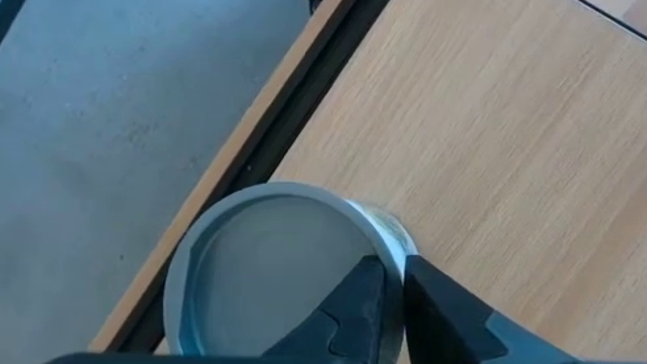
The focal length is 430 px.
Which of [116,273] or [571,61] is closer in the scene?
[571,61]

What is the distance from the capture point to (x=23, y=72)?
1.307 m

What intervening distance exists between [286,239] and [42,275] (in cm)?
142.3

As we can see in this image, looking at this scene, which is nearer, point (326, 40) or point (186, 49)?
point (326, 40)

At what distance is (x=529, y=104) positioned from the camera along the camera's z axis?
0.572 ft

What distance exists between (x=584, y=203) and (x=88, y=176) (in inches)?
51.75

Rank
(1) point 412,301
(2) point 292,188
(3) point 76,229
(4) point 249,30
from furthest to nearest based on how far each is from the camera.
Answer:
(3) point 76,229 → (4) point 249,30 → (2) point 292,188 → (1) point 412,301

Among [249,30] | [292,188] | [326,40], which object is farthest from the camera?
[249,30]

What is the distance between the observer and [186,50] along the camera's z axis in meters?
1.177

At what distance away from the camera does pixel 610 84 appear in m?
0.167

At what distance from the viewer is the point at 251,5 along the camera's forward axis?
113.9cm

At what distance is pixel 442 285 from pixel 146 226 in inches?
47.90

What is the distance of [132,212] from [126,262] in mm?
139

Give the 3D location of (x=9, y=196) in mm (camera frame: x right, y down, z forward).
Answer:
(-922, 44, 1305)

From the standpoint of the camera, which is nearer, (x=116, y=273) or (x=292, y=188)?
(x=292, y=188)

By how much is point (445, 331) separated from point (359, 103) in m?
0.137

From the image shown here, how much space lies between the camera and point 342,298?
7.7 centimetres

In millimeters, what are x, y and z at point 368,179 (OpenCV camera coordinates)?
(20, -1, 189)

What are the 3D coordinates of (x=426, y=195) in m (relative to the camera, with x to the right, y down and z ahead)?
(0.045, 0.006, 0.183)

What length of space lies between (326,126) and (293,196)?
85mm

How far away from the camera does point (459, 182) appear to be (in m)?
0.180

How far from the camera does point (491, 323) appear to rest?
0.067 m

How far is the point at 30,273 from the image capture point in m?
1.276
